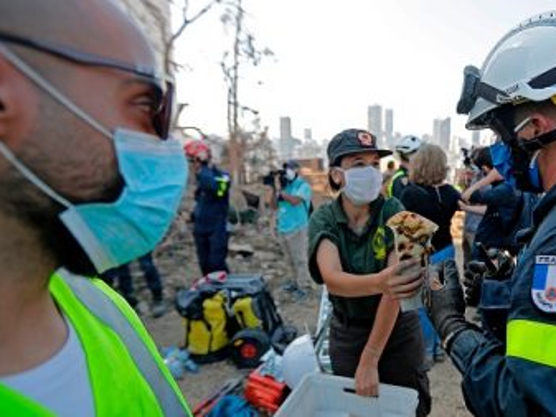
Question: how far between the blue surgical face mask at (136, 198) and the point at (533, 51)
Answer in metres. Just the number.
Answer: 0.382

Question: Estimate the distance between the camera and the blue surgical face mask at (136, 198). Answer in metres. Just the number.
Answer: 0.336

Question: Which sits closer to the camera, the point at (33, 32) or the point at (533, 51), in this frame?
Answer: point at (33, 32)

Question: How far is the point at (45, 40) from where the picture was taken (metres)? Just the number.
Answer: 0.287

Question: The point at (88, 27) is how far from the camera (metres)? Just the number.
Answer: 0.305

